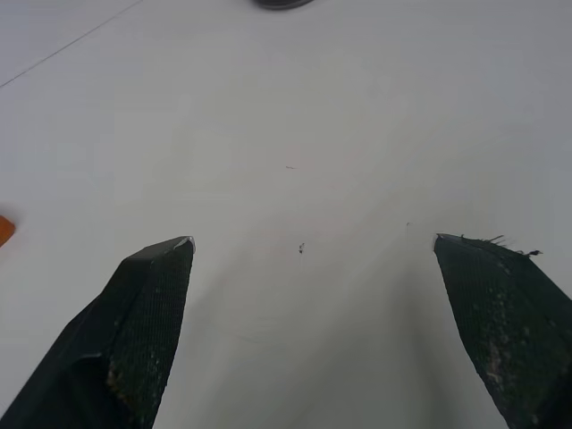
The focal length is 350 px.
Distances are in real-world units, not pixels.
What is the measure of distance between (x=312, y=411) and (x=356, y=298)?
0.042 meters

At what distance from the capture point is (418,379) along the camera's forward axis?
111 mm

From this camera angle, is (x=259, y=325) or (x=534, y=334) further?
(x=259, y=325)

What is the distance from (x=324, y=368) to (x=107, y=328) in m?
0.085

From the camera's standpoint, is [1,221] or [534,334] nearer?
[534,334]

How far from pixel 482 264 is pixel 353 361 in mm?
64

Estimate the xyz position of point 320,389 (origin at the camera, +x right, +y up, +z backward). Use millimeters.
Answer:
(11, -59, -120)

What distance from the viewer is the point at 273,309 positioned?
13.8cm

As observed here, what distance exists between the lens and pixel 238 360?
4.93 inches

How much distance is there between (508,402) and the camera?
69 millimetres

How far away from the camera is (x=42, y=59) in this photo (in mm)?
276

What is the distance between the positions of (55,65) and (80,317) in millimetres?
282

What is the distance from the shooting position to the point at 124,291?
0.067 m

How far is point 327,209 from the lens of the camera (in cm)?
15.8

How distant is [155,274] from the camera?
7.4 centimetres

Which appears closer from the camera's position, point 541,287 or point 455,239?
point 541,287

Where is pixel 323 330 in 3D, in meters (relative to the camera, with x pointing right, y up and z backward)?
(0.014, -0.043, -0.131)

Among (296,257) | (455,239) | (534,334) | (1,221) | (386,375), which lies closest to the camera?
(534,334)

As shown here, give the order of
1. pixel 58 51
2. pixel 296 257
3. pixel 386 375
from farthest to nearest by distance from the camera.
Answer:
pixel 58 51
pixel 296 257
pixel 386 375

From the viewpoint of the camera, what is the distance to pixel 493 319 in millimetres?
73

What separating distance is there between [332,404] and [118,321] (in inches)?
3.28

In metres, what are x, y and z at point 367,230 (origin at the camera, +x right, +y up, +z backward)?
(0.034, -0.006, -0.148)
